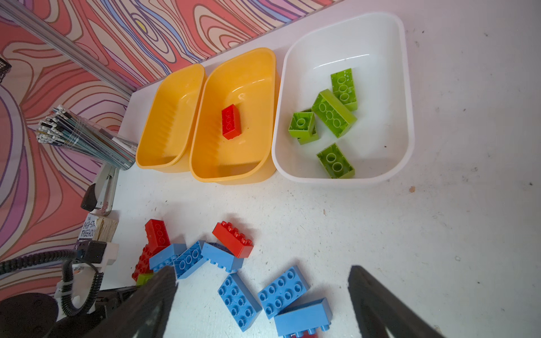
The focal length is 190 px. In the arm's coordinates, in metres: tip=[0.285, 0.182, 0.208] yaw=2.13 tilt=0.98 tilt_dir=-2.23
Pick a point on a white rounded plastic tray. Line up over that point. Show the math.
White rounded plastic tray: at (377, 145)
Going straight down, the gripper lands at: (325, 266)
Offset right in the image ≈ 0.095 m
Offset up in the image ≈ 0.144 m
Image right, in the arm's axes = (cos(yaw), sin(yaw)) = (cos(2.13), sin(2.13)) = (-0.531, 0.848)
Image up, in the arm's axes = (-sin(yaw), cos(yaw)) = (-0.848, -0.531)
Move = offset right × image right + offset up × image up = 0.095 × (-0.531, 0.848) + 0.144 × (-0.848, -0.531) = (-0.173, 0.004) m
Goal = tip + move = (0.285, 0.182) + (-0.173, 0.004) = (0.112, 0.186) m
Length of the move = √((-0.173)² + 0.004²) = 0.173 m
Lined up before moving (within 0.02 m)? 0.173 ≥ 0.02, so no
